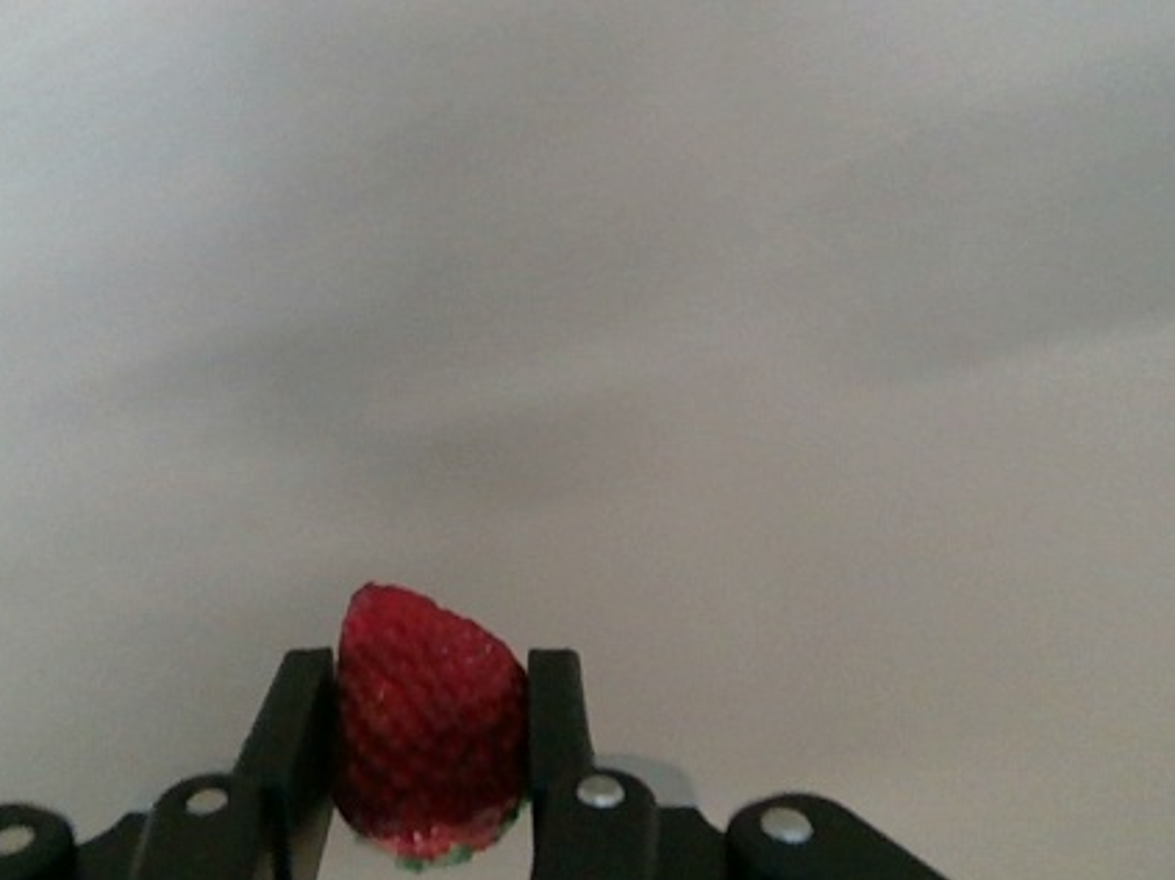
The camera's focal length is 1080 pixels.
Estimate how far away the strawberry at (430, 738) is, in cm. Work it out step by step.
Physical span ≈ 3.5 cm
Edge pixels: (430, 601), (430, 861)
Span in the image = 861 − 601 = 260 px
Distance from the camera = focal length × physical span / span in the image = 1080 × 3.5 / 260 = 14.5 cm
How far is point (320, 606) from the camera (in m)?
0.32
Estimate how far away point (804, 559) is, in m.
0.28
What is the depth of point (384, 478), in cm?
29.7
